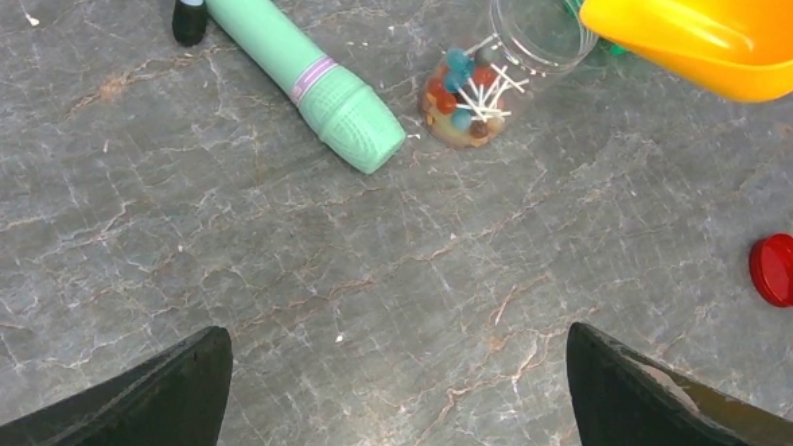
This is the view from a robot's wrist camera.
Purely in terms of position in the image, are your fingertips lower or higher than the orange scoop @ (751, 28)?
Lower
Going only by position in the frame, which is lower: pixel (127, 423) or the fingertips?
Pixel (127, 423)
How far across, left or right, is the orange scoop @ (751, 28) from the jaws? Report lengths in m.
Right 0.175m
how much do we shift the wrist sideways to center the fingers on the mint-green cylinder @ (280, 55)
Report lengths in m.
Left 0.070m
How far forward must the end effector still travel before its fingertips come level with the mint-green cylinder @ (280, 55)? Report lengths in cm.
~23.9cm
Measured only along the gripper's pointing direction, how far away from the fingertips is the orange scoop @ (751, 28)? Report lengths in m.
~0.188m
